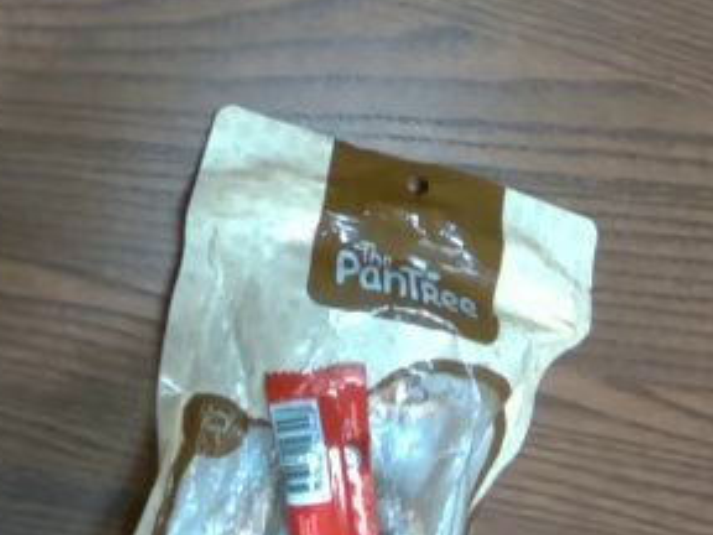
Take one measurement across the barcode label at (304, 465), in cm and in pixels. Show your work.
Real size ≈ 3.2 cm
Opposite edges: (293, 403), (312, 502)
Size in pixels = sqrt((312 - 293)^2 + (502 - 403)^2) = 101 px
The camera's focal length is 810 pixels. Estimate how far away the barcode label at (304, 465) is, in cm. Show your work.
Distance from the camera = focal length * real size / size in pixels = 810 * 3.2 / 101 = 25.7 cm
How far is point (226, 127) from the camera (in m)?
0.288
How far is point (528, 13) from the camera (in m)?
0.318
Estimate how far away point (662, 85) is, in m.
0.330
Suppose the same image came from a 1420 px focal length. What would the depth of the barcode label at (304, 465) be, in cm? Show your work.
Distance from the camera = focal length * real size / size in pixels = 1420 * 3.2 / 101 = 45.0 cm
